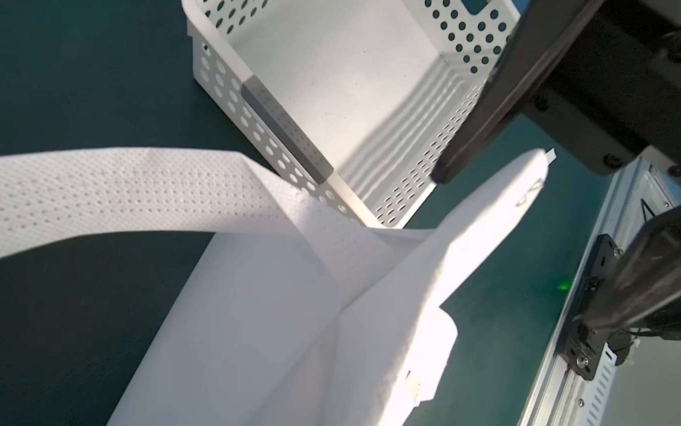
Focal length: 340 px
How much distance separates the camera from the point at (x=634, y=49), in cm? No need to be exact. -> 14 centimetres
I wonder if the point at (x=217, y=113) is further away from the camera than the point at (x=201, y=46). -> yes
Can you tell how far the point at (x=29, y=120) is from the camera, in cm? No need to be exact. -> 23 centimetres
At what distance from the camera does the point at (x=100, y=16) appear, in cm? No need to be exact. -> 27 centimetres
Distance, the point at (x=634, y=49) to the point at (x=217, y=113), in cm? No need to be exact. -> 27 centimetres
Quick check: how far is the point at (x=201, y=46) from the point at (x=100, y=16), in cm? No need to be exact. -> 9 centimetres
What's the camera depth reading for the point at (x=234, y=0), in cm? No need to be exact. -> 27 centimetres
